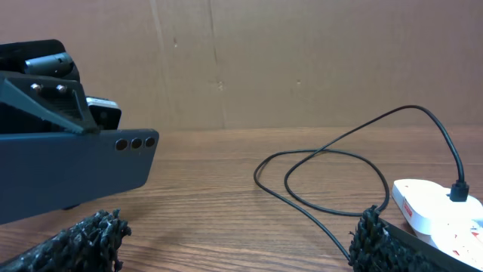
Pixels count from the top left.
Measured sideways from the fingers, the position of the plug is 23.2 cm to the right.
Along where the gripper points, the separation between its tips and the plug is 13.9 cm.
